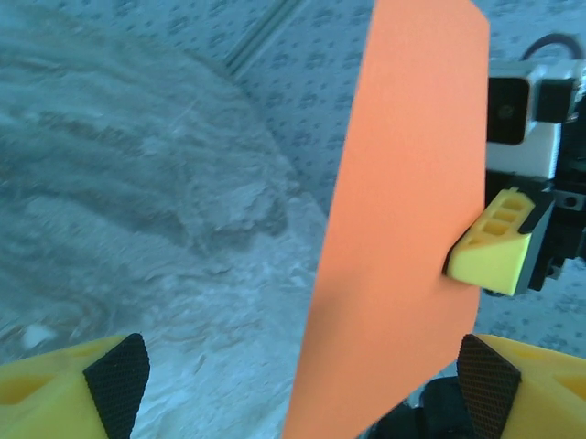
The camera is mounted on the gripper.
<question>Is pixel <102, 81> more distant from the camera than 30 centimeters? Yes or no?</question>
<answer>Yes</answer>
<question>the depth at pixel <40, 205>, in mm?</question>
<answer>About 331 millimeters</answer>
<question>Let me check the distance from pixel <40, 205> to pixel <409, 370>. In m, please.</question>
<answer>About 0.343 meters</answer>
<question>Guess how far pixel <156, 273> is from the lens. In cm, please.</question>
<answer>About 38.5 centimeters</answer>
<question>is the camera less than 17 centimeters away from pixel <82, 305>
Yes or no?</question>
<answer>No</answer>
